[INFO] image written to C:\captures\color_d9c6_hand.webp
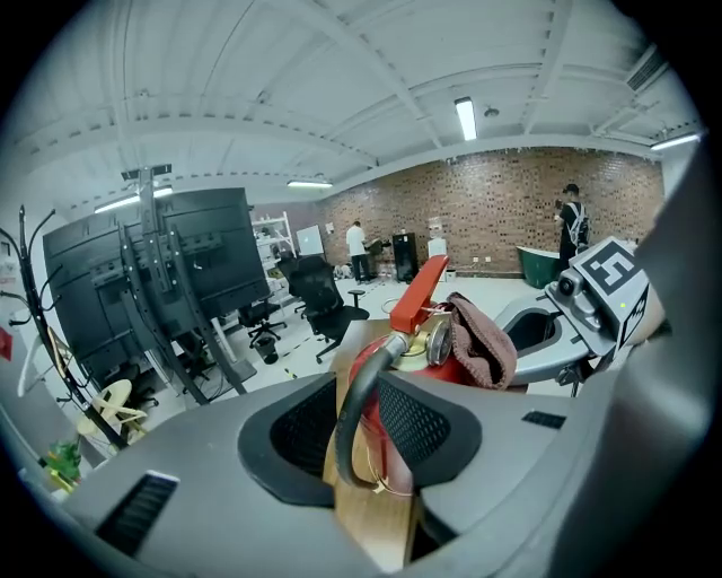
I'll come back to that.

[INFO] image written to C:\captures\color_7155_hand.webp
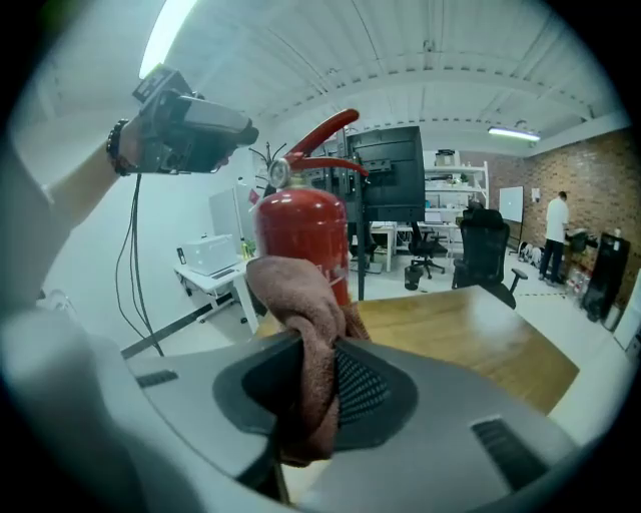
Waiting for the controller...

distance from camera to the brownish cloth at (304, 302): 0.1 m
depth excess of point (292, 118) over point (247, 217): 0.4 m
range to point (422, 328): 0.4 m
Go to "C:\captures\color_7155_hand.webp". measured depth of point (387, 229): 2.2 m
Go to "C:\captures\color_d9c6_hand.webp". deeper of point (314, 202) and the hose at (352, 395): point (314, 202)
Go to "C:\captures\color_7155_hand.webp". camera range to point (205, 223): 1.7 m
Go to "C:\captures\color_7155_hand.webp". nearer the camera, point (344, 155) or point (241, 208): point (344, 155)
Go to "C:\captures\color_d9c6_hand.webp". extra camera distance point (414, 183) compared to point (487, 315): 1.4 m
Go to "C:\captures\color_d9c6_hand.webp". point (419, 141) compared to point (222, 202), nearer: point (222, 202)
